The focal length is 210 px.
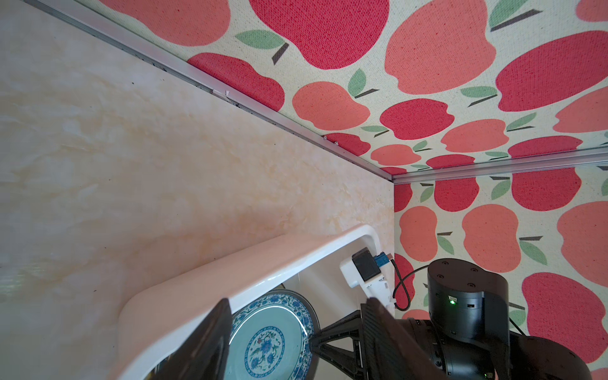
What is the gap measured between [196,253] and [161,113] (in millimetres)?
191

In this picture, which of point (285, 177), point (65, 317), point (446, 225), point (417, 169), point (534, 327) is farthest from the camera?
point (417, 169)

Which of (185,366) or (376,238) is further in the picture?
(376,238)

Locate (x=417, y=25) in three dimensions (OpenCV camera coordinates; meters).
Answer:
(0.152, -0.195, 0.275)

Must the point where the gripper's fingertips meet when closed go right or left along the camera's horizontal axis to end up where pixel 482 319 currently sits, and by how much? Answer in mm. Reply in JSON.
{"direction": "right", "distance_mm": 165}

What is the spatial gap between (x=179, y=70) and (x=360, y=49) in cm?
27.6

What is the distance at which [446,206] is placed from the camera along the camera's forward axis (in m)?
0.745

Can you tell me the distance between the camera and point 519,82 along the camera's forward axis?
1.187ft

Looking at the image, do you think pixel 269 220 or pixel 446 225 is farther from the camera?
pixel 446 225

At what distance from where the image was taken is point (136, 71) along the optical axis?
0.278m

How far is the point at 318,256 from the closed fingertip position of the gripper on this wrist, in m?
0.134

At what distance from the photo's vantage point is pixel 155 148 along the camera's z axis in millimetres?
286

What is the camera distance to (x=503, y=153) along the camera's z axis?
1.993 ft

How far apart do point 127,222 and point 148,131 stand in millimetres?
112

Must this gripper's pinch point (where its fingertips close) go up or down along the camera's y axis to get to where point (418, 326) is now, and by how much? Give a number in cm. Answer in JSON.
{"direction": "down", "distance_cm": 8.5}

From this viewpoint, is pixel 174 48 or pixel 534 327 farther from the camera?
pixel 534 327

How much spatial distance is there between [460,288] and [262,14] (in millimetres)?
364

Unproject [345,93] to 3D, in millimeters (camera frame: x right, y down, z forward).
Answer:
(87, -167, 407)

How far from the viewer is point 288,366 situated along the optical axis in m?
0.281

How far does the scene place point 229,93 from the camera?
0.384 meters

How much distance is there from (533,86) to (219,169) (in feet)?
1.812

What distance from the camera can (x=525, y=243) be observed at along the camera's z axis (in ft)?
1.950

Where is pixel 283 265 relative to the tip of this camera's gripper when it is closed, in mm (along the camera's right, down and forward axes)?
(-16, 19, 103)

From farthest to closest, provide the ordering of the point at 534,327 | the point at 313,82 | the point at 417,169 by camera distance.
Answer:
the point at 417,169 > the point at 534,327 > the point at 313,82

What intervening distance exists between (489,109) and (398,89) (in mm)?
214

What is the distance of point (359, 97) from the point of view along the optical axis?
420mm

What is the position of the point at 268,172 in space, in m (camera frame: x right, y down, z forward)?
(-0.061, -0.025, 0.411)
